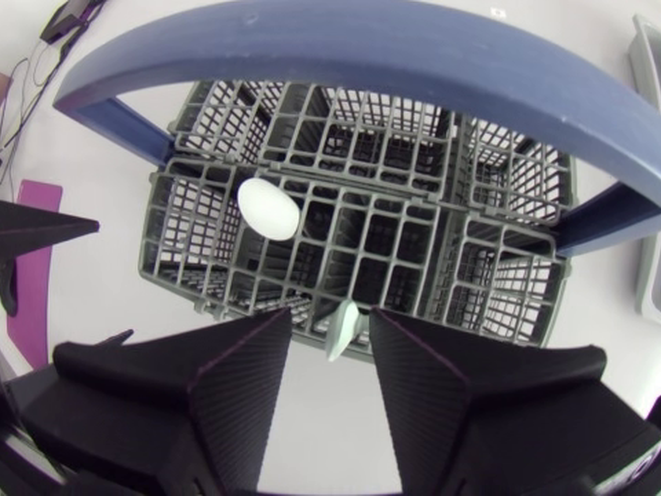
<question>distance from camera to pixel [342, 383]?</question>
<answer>24.8 centimeters.</answer>
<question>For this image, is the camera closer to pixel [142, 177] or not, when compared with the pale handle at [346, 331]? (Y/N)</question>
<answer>N.</answer>
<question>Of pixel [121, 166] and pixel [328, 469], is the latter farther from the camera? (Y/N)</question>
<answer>N.</answer>
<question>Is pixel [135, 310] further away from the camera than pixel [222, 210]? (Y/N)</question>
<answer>Y.</answer>
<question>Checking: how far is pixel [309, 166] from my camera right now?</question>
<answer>14.6 centimeters.</answer>
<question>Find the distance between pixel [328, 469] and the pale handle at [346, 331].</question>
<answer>21.8 centimeters.</answer>
